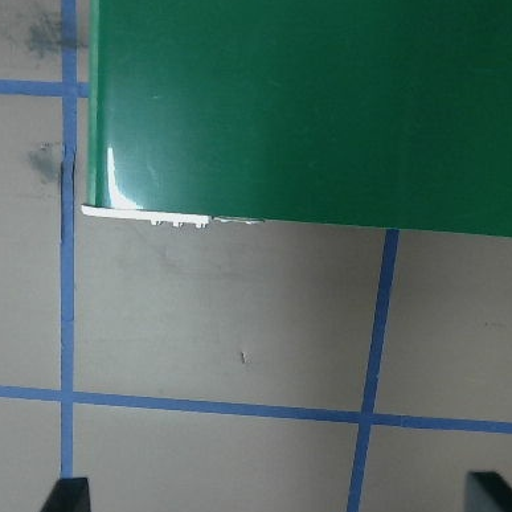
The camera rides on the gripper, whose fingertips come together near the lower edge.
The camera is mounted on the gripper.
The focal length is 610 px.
### to point at the belt at (367, 84) how must the gripper move in left right and up down
(a) 7.1cm left and 14.5cm down (b) 7.1cm right and 14.5cm down (c) 7.1cm left and 14.5cm up (d) 7.1cm right and 14.5cm up
(d)

### Determine the axial distance between the fingertips and the belt at (367, 84).
(a) 13.3cm (b) 21.5cm
(b)

